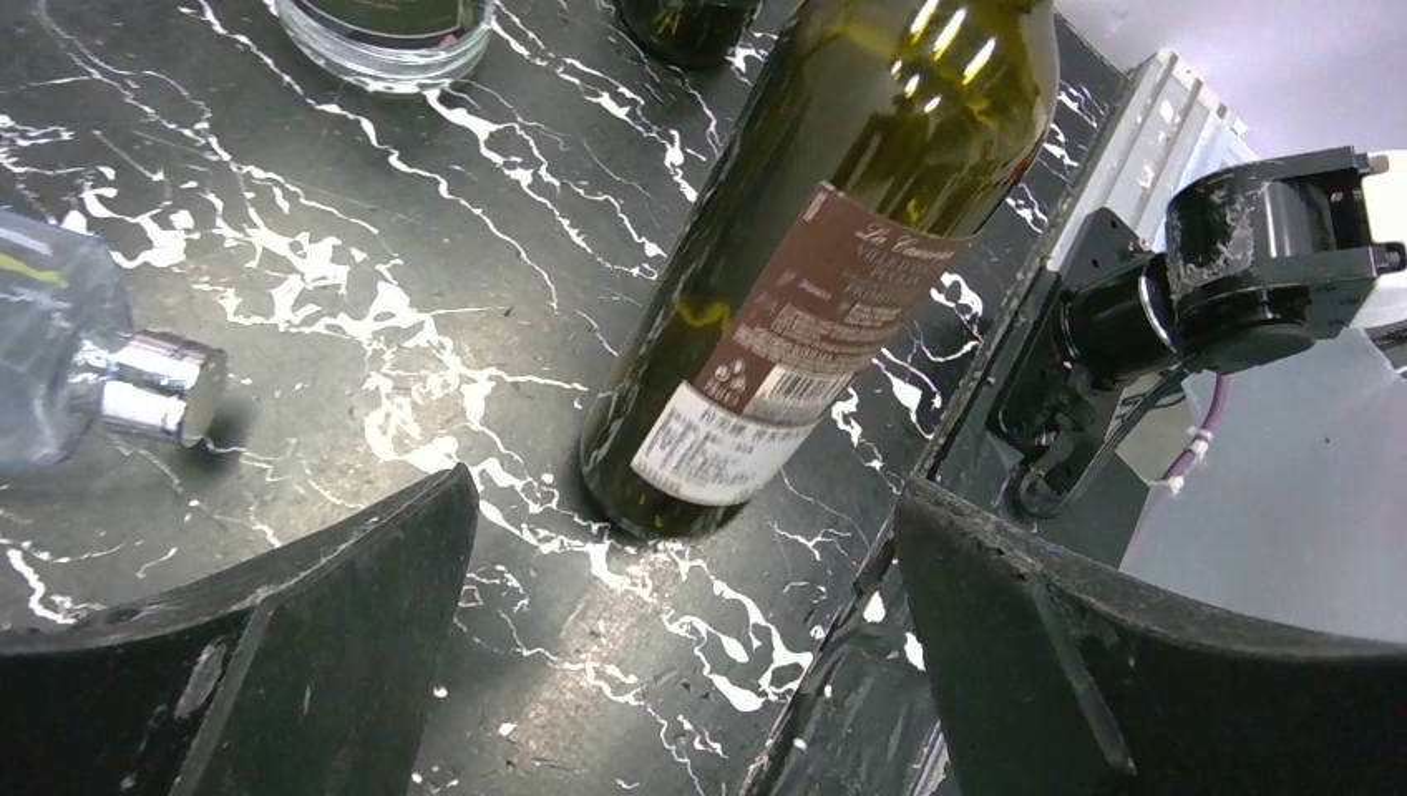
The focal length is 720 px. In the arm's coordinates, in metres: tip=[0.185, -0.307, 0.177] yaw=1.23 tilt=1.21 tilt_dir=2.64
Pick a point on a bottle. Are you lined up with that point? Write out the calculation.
Bottle: at (881, 148)
Spot straight below the gripper: (533, 559)
Error right in the image ≈ 0.042 m
Error up in the image ≈ 0.081 m
Image right, in the arm's axes = (cos(yaw), sin(yaw)) = (cos(1.23), sin(1.23)) = (0.334, 0.942)
Image up, in the arm's axes = (-sin(yaw), cos(yaw)) = (-0.942, 0.334)
Move = error right × image right + error up × image up = 0.042 × (0.334, 0.942) + 0.081 × (-0.942, 0.334) = (-0.062, 0.067) m
Goal = tip + move = (0.185, -0.307) + (-0.062, 0.067) = (0.123, -0.240) m
Length of the move = √((-0.062)² + 0.067²) = 0.091 m
Lined up (within 0.02 m)? 0.091 ≥ 0.02, so no
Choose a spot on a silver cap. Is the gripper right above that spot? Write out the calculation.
Silver cap: at (163, 390)
Spot straight below the gripper: (533, 559)
Error right in the image ≈ -0.124 m
Error up in the image ≈ 0.042 m
Image right, in the arm's axes = (cos(yaw), sin(yaw)) = (cos(1.23), sin(1.23)) = (0.334, 0.942)
Image up, in the arm's axes = (-sin(yaw), cos(yaw)) = (-0.942, 0.334)
Move = error right × image right + error up × image up = -0.124 × (0.334, 0.942) + 0.042 × (-0.942, 0.334) = (-0.081, -0.103) m
Goal = tip + move = (0.185, -0.307) + (-0.081, -0.103) = (0.104, -0.410) m
Length of the move = √((-0.081)² + (-0.103)²) = 0.131 m
Lined up (within 0.02 m)? 0.131 ≥ 0.02, so no
